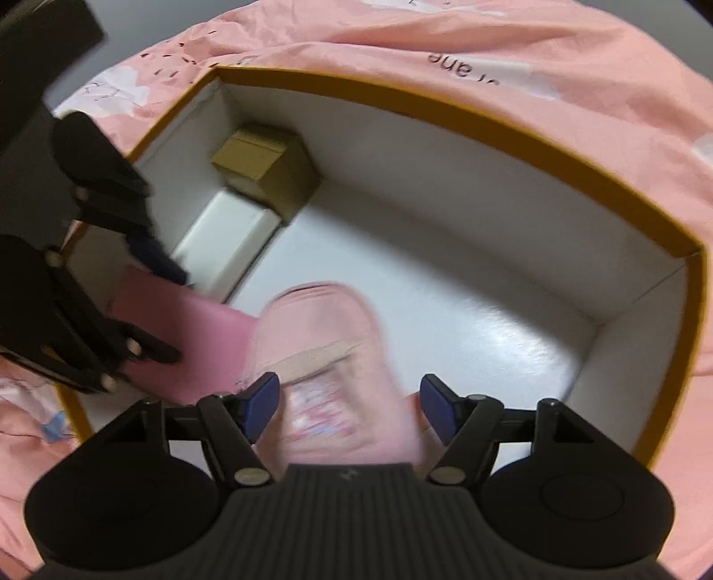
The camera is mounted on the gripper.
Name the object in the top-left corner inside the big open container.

It is a small gold box.

From the camera, how far is the point at (191, 321)? (in cm)

17.4 cm

which one is more distant the spot at (420, 301) or the orange-rimmed box at (445, 155)

The spot at (420, 301)

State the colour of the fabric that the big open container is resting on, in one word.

Pink

Figure out whether the small gold box at (262, 169) or the spot at (370, 103) is nearer the camera.

The spot at (370, 103)

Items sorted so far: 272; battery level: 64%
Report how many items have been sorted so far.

So far, 272 items have been sorted.

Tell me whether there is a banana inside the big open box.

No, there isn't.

Say the depth of the white box at (223, 236). (in cm)

22.4 cm

